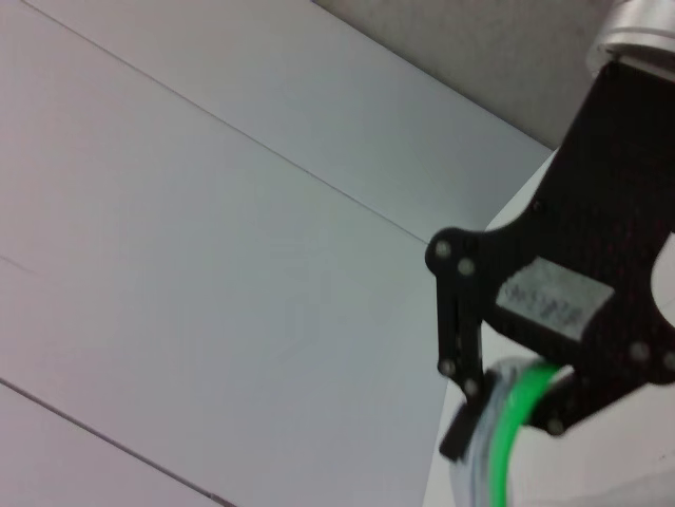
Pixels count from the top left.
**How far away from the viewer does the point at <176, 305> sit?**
Around 0.469 meters

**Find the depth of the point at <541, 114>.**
Around 0.758 meters

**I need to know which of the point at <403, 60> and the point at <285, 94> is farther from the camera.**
The point at <403, 60>

